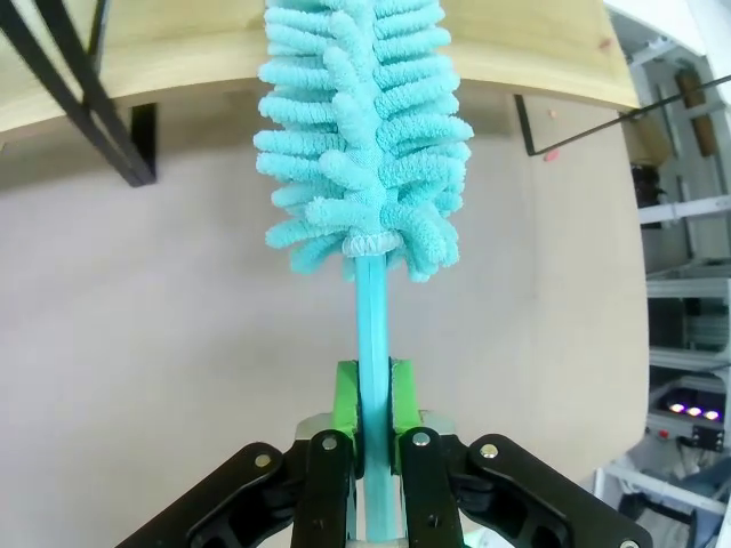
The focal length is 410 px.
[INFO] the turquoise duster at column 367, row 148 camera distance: 114 mm
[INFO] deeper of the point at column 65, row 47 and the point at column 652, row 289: the point at column 652, row 289
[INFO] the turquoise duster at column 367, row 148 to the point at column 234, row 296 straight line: 253 mm
